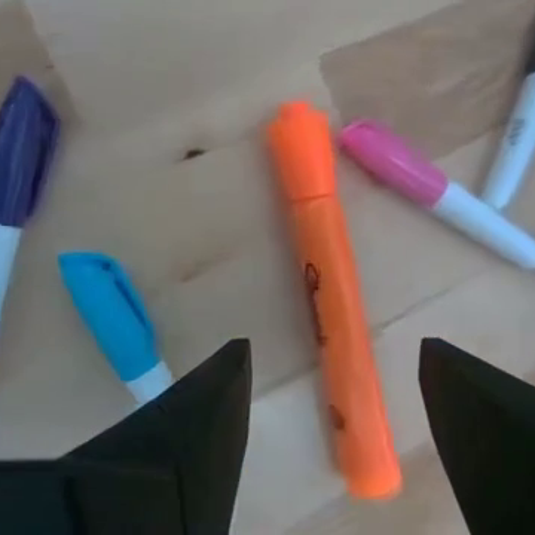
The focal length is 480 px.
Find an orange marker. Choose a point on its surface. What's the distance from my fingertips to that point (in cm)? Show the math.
Where the fingertips would meet: pixel (335, 352), depth ≈ 10.9 cm
Orange marker: pixel (329, 354), depth ≈ 14.4 cm
Forward = object depth − fingertip depth = 14.4 − 10.9 = 3.5 cm
Right of the fingertips ≈ 0.2 cm
Down from the fingertips ≈ 0.7 cm
Total distance = √(forward² + right² + down²) = √(3.5² + 0.2² + 0.7²) = 3.6 cm
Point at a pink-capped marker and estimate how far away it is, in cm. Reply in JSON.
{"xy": [406, 165], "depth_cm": 15.3}
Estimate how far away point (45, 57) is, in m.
0.13
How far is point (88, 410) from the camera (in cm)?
13.7
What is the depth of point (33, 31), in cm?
13.1
